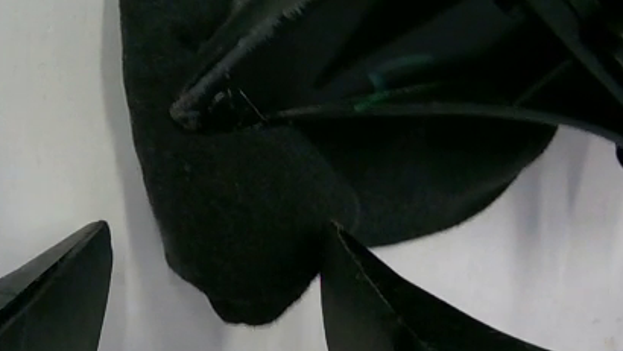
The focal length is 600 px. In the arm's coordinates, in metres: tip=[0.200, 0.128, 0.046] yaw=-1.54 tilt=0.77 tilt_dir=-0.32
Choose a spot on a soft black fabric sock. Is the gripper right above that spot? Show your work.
Soft black fabric sock: at (243, 201)
Going straight down, the gripper lands at: (206, 232)
Error right in the picture: about 0.009 m
Error up in the picture: about 0.008 m
Picture right, in the arm's axes = (cos(yaw), sin(yaw)) = (cos(-1.54), sin(-1.54)) = (0.031, -1.000)
Picture up, in the arm's axes = (-sin(yaw), cos(yaw)) = (1.000, 0.031)
Move = error right * picture right + error up * picture up = 0.009 * (0.031, -1.000) + 0.008 * (1.000, 0.031) = (0.008, -0.009) m
Goal = tip + move = (0.200, 0.128) + (0.008, -0.009) = (0.208, 0.119) m
Length of the move = sqrt(0.008^2 + (-0.009)^2) = 0.012 m
Lined up (within 0.02 m)? 0.012 < 0.02, so yes
